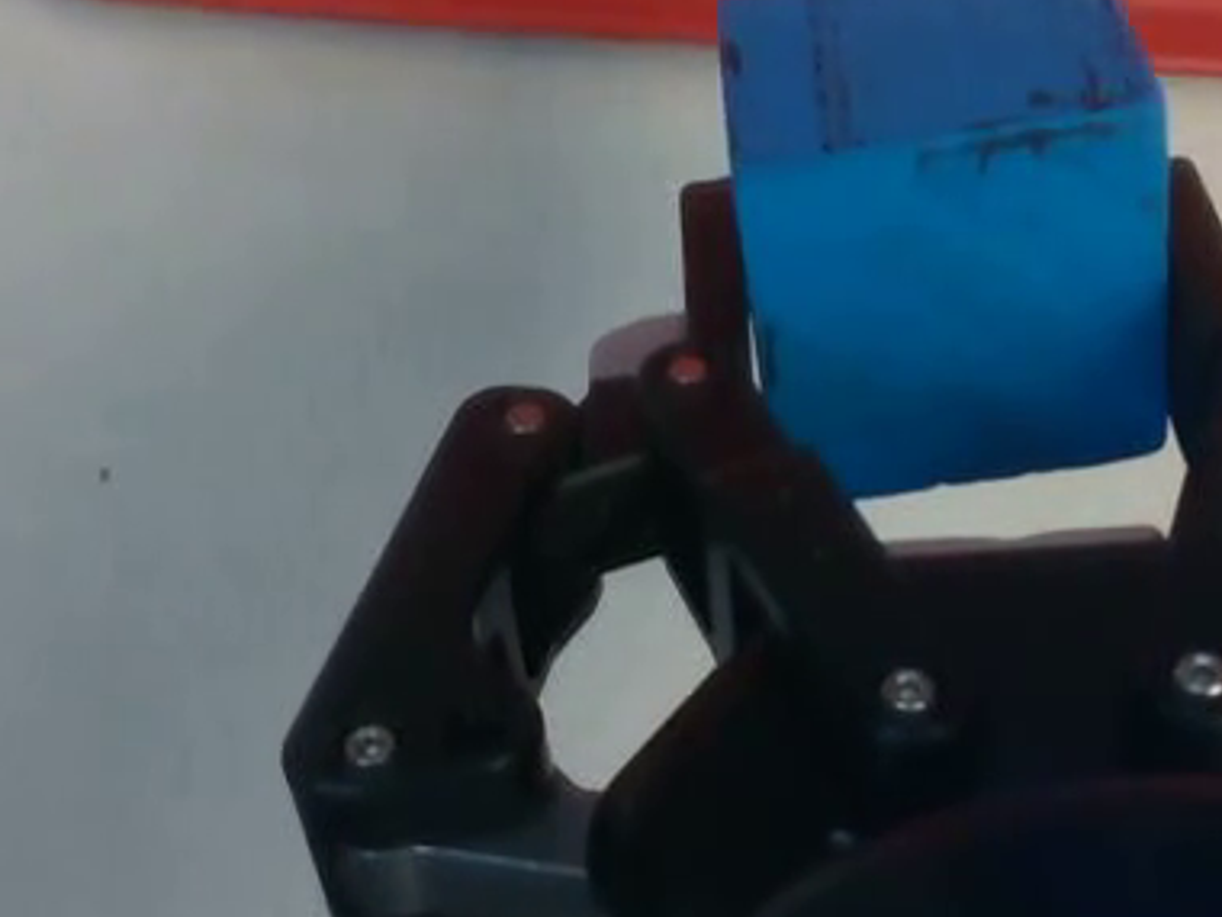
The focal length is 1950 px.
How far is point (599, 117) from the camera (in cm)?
37.8
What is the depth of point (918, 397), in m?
0.21
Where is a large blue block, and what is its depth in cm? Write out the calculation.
Location: (947, 207)
Edge pixels: (743, 249), (1170, 190)
Apparent size = sqrt((1170 - 743)^2 + (249 - 190)^2) = 431 px
Physical size ≈ 4.2 cm
Distance = focal length * physical size / apparent size = 1950 * 4.2 / 431 = 19.0 cm
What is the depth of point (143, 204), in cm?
37.7
